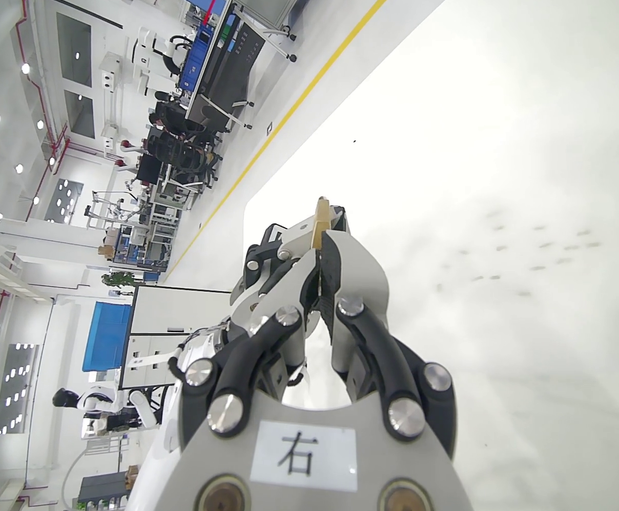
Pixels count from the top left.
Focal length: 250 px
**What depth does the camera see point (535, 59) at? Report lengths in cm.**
18.7 centimeters or so.

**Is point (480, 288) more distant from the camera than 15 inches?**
nope

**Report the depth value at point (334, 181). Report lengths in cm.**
Maybe 38.7 centimeters.

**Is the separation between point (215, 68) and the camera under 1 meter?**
nope

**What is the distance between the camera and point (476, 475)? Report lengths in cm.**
Maybe 19.5 centimeters.

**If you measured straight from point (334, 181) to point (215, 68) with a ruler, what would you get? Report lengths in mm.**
I get 2966 millimeters.

